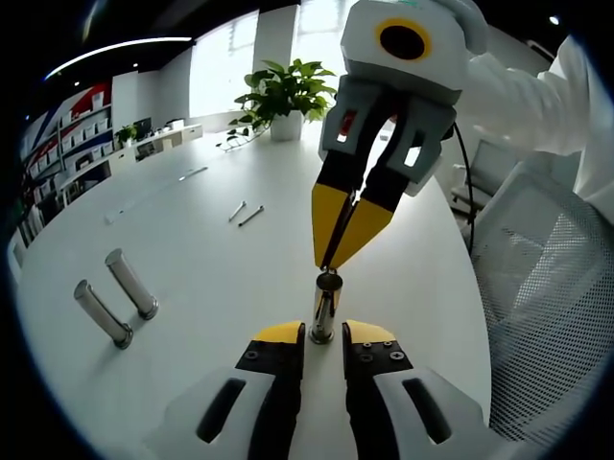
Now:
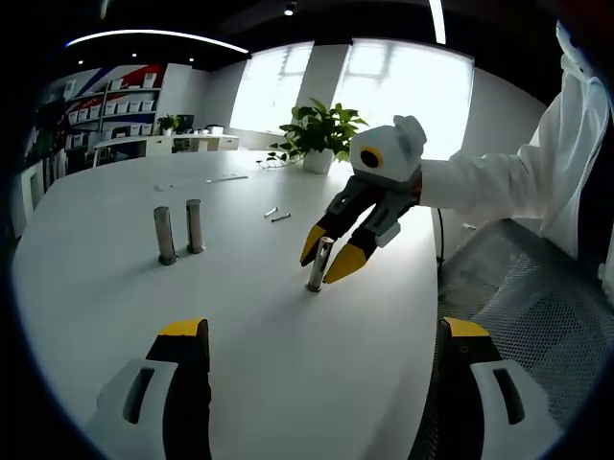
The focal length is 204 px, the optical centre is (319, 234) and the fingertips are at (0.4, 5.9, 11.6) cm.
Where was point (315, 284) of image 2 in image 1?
[324, 332]
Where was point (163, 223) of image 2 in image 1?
[89, 305]
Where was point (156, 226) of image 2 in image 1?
[84, 309]
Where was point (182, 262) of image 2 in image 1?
[139, 335]
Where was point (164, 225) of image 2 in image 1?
[91, 306]
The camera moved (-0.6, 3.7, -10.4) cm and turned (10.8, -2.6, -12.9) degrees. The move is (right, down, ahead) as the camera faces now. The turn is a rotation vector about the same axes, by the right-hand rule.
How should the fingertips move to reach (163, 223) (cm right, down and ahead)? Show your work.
Match in image 1: (89, 305)
Lens distortion: too large to triangulate
Depth by eye ≈ 16.9 cm
Right of the camera ≈ -16.5 cm
Down from the camera ≈ -1.1 cm
From the fingertips = (right, down, depth) - fingertips = (-16.5, -1.1, 16.9) - (0.4, 5.9, 11.6) = (-16.9, -7.0, 5.3) cm
Between the fingers? no
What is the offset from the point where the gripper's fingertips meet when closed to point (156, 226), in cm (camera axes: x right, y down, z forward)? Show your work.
Match in image 1: (84, 309)
Lens distortion: too large to triangulate
Depth by eye ≈ 16.7 cm
Right of the camera ≈ -17.6 cm
Down from the camera ≈ -0.8 cm
From the fingertips = (right, down, depth) - fingertips = (-17.6, -0.8, 16.7) - (0.4, 5.9, 11.6) = (-18.0, -6.7, 5.1) cm
Between the fingers? no
